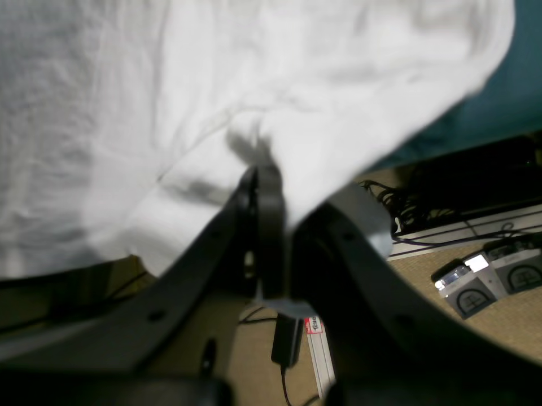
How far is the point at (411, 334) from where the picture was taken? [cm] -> Roughly 5.2 cm from the viewpoint.
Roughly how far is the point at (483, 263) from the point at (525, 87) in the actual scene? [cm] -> Approximately 72.8 cm.
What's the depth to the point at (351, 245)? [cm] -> The point at (351, 245) sits about 7.7 cm away.
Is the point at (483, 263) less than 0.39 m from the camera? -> no
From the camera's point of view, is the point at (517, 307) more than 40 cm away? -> yes
